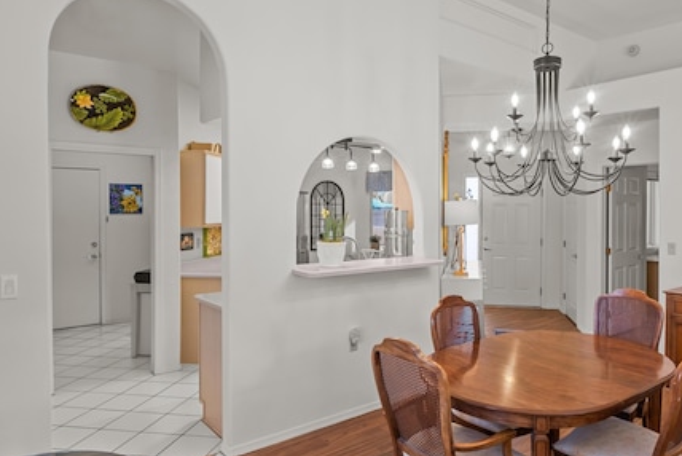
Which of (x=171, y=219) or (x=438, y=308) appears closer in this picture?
(x=438, y=308)

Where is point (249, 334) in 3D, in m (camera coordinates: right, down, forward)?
(-0.54, 0.64, 3.17)

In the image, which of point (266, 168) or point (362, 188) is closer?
point (266, 168)

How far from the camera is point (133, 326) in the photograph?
5319mm

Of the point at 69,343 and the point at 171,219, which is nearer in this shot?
the point at 171,219

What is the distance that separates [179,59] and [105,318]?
12.7 ft

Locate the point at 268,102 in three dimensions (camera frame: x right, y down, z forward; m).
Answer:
(-0.43, -0.77, 3.22)

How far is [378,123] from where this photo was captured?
3738 mm

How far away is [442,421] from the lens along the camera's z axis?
1.82 meters

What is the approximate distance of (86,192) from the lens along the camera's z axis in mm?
6805

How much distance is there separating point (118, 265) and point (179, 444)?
14.1ft

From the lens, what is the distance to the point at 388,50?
3763mm

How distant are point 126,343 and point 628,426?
5258 mm

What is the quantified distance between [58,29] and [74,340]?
3.50 m

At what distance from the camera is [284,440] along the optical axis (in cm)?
330

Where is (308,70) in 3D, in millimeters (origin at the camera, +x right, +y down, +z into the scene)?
(-202, -1023, 3383)

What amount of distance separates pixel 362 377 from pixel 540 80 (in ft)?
7.60

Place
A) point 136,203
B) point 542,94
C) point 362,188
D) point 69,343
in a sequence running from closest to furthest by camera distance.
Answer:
point 542,94, point 69,343, point 136,203, point 362,188

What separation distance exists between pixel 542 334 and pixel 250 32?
8.29ft

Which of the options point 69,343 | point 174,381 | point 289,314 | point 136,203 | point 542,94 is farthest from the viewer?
point 136,203

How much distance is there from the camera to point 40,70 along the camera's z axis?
2569 millimetres

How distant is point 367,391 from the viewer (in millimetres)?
3726

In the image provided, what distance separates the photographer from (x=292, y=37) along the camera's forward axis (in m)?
3.32
